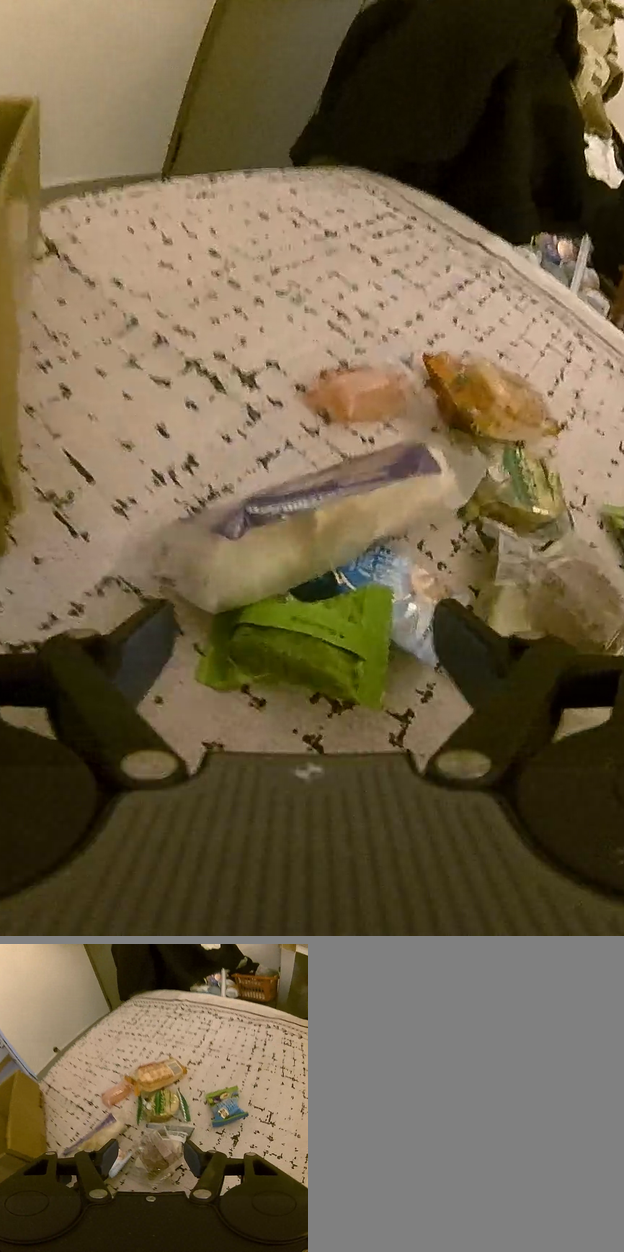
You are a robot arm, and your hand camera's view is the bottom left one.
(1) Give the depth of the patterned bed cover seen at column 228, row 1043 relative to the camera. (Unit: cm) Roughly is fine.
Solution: 32
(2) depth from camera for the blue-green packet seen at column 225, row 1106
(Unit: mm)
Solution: 217
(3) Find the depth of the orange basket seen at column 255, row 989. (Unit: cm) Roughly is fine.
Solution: 40
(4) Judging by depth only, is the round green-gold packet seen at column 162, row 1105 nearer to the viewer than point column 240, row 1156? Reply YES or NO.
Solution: NO
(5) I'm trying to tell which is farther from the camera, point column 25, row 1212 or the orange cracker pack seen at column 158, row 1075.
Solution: orange cracker pack seen at column 158, row 1075
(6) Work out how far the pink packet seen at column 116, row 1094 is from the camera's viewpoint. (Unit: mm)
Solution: 303
